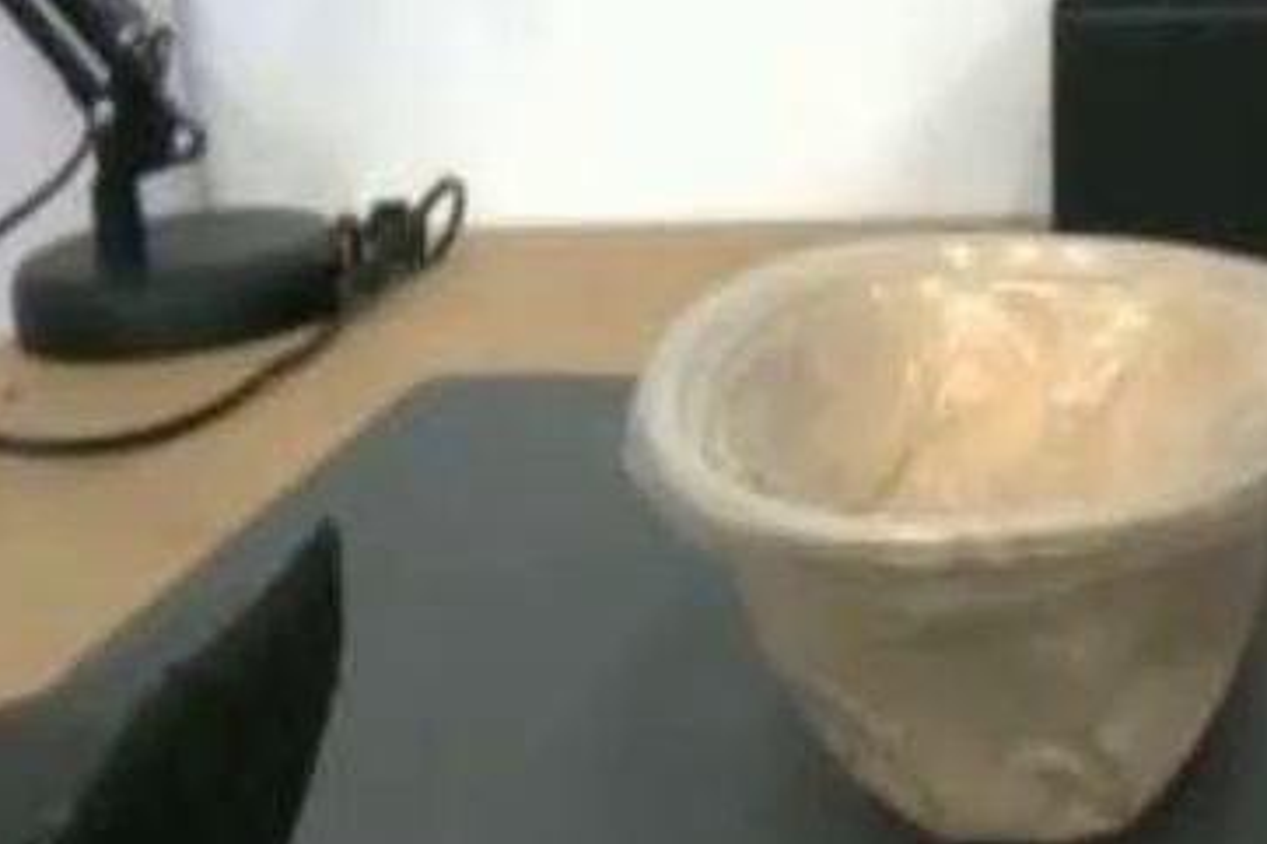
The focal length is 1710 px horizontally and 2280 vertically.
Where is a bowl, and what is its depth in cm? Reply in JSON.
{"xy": [985, 464], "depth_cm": 41.3}
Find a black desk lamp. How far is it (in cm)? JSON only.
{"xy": [190, 278], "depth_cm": 72.0}
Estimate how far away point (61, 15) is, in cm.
73.3
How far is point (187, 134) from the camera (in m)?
0.754
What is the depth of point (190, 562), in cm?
51.4
